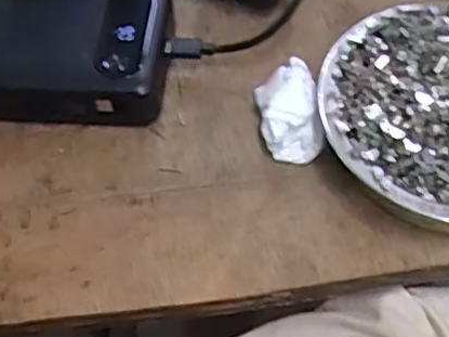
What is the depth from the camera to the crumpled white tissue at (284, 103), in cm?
29.0
